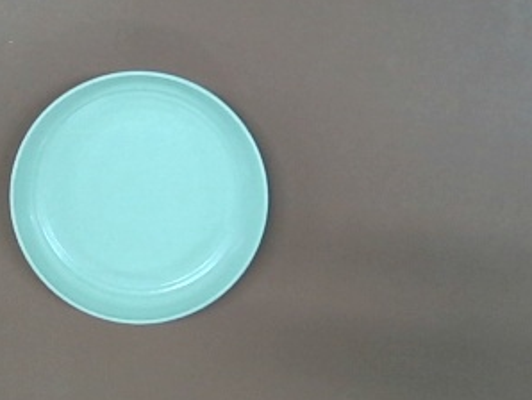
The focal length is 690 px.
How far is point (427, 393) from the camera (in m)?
0.58
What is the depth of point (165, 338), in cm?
58.0
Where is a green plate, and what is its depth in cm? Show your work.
Position in the image: (138, 197)
Opposite edges: (9, 198), (268, 198)
Span in the image = 268 − 9 = 259 px
Physical span ≈ 20.2 cm
Depth = focal length × physical span / span in the image = 690 × 20.2 / 259 = 53.8 cm
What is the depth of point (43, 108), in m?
0.55
